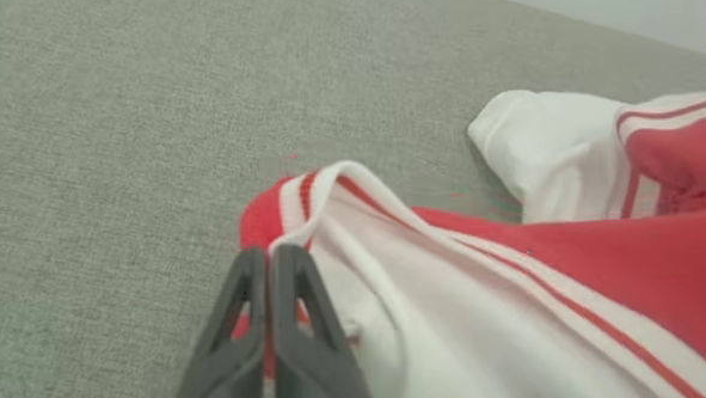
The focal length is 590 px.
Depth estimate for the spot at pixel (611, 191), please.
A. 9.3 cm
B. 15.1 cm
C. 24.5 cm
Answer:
C. 24.5 cm
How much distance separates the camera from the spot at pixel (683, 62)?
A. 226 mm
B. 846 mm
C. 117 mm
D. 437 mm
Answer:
D. 437 mm
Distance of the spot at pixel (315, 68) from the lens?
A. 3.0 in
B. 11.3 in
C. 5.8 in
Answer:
B. 11.3 in
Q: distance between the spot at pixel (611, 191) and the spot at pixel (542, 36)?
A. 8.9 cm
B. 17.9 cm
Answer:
B. 17.9 cm
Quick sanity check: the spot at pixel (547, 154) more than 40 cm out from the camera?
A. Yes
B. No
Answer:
B. No
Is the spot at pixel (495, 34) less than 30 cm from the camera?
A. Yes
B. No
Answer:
B. No
